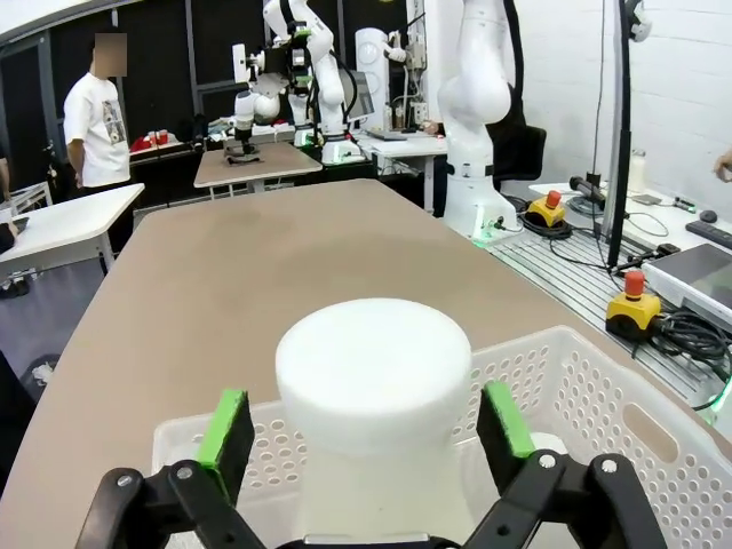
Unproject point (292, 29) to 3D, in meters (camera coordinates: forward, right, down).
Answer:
(0.643, -0.130, -0.456)

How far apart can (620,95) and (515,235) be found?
1.525 ft

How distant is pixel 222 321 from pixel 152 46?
4661 mm

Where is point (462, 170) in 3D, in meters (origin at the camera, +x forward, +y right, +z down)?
(0.923, 0.228, -0.258)

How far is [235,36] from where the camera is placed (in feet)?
12.936

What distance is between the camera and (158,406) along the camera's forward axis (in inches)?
12.63

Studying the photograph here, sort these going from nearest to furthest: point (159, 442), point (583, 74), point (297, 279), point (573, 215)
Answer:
point (159, 442) < point (297, 279) < point (573, 215) < point (583, 74)

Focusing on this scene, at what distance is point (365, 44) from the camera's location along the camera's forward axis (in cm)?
359.5

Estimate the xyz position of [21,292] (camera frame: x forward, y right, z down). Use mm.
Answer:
(2586, -2843, 84)

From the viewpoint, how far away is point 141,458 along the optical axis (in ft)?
0.872

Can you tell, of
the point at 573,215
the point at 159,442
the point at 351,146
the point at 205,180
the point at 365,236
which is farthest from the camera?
the point at 351,146

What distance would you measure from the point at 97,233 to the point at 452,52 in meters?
4.218

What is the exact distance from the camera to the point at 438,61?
4242mm

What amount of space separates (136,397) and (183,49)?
4718 mm

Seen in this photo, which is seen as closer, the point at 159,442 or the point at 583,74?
the point at 159,442

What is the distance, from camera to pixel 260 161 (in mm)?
2073

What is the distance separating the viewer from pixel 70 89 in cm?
340.7

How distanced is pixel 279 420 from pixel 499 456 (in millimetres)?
149

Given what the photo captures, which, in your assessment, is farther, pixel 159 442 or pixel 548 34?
pixel 548 34

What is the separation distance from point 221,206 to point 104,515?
0.922 meters

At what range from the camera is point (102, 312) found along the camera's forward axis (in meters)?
0.476

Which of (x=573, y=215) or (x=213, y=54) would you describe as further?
(x=213, y=54)

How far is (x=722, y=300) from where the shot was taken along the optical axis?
0.564 metres
